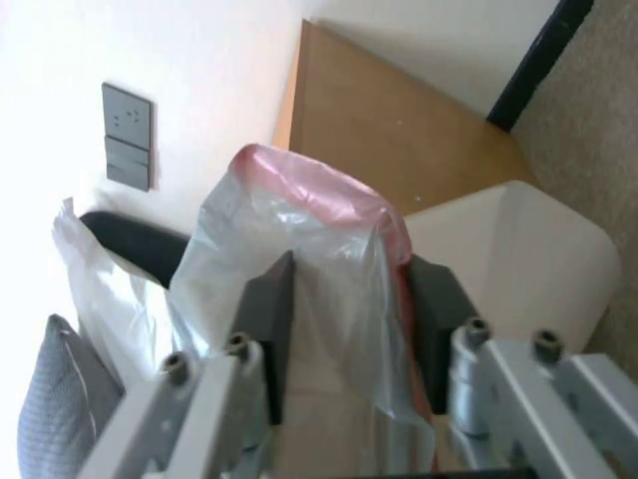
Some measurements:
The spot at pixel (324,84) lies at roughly 16.5 in from the camera.
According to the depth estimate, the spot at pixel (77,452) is 21.9 in from the camera.
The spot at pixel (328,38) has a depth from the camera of 20.1 in.
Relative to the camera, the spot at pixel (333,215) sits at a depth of 5.0 in.
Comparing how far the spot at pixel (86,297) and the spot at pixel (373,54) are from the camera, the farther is the spot at pixel (86,297).
